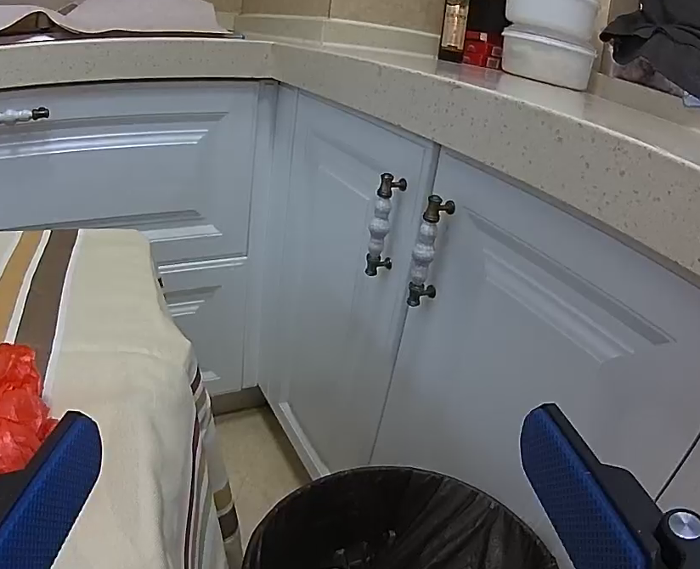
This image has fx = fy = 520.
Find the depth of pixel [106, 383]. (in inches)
Somewhere near 11.5 inches.
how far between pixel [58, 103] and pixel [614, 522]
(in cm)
Best guess: 77.9 centimetres.
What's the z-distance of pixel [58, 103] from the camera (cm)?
Estimated at 62.8 centimetres.
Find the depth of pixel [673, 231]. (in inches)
Close to 10.7 inches.
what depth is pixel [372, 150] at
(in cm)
Estimated at 59.6 centimetres.
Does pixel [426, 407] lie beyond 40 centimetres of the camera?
Yes
